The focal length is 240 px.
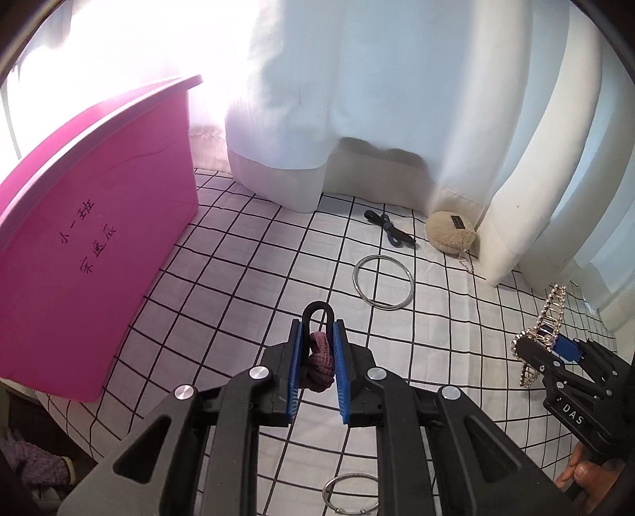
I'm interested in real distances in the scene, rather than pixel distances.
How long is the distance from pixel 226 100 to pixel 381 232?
26.7 centimetres

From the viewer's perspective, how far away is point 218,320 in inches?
8.75

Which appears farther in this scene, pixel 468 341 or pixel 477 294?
pixel 477 294

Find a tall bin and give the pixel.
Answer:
(95,254)

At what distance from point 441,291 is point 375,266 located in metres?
0.09

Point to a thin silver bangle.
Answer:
[383, 282]

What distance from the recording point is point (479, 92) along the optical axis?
16.5 centimetres

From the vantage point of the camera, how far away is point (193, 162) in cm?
37.2

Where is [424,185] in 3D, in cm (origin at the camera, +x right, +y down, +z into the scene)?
(15.5, -11.6, 32.0)

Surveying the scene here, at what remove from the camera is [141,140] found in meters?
0.14

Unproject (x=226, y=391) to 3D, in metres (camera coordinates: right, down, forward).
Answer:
(-0.028, 0.039, 0.065)

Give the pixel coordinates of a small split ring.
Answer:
[348,494]

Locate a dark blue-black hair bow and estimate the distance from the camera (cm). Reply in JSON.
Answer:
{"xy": [391, 230], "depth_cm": 30.9}

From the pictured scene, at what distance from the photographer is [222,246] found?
277 mm

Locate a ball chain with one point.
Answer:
(450,235)

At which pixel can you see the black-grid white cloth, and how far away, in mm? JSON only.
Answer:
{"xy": [247, 285], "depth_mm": 250}

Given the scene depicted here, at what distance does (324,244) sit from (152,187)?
0.678ft

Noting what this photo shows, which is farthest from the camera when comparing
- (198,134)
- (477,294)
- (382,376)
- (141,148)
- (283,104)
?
(198,134)

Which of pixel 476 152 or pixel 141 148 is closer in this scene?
pixel 141 148

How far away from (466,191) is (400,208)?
11.1cm

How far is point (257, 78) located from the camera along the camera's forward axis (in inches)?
7.29

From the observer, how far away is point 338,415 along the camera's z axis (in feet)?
0.59

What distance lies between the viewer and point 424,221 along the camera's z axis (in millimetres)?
346
